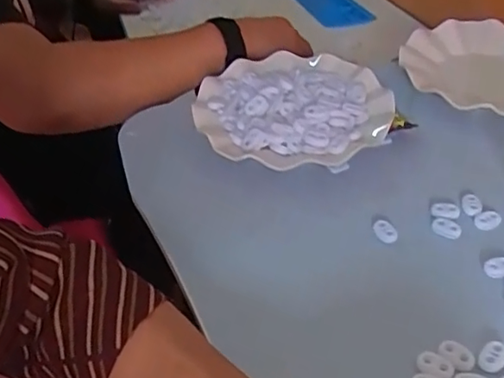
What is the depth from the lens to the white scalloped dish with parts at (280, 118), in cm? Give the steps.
Opposite edges: (191, 110), (395, 110)
True size parallel to the image plane: about 18.7 cm
Size in the image = 395 - 191 = 204 px
Focal length: about 570 px
Depth = focal length * true size / size in the image = 570 * 18.7 / 204 = 52.2 cm
